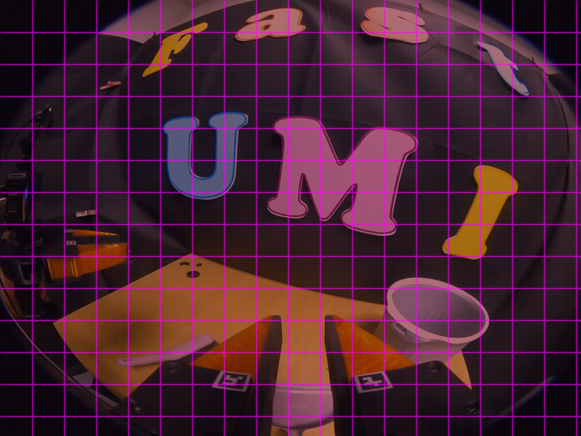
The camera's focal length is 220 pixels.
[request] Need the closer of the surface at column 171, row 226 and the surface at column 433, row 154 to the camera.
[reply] The surface at column 433, row 154.
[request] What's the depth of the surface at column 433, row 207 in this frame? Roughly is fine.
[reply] 41 centimetres.
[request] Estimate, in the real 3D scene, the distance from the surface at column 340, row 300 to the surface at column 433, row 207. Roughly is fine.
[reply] 41 centimetres.
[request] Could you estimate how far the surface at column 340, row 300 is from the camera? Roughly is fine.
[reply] 60 centimetres.
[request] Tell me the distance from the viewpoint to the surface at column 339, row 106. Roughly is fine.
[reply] 39 centimetres.
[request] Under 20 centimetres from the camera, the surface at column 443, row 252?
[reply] Nope.
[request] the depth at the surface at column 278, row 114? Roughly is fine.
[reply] 45 centimetres.
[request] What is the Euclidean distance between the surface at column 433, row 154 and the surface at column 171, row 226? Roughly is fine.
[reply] 81 centimetres.
